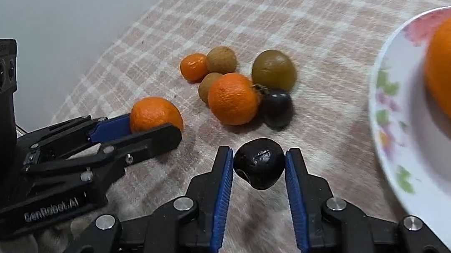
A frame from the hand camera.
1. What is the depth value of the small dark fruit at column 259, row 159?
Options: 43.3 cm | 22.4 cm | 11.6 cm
11.6 cm
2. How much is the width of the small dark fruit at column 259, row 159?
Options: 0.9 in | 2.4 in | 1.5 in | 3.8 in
0.9 in
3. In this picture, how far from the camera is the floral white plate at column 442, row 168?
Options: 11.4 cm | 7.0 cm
11.4 cm
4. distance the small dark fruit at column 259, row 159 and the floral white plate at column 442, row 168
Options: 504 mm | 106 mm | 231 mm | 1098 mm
106 mm
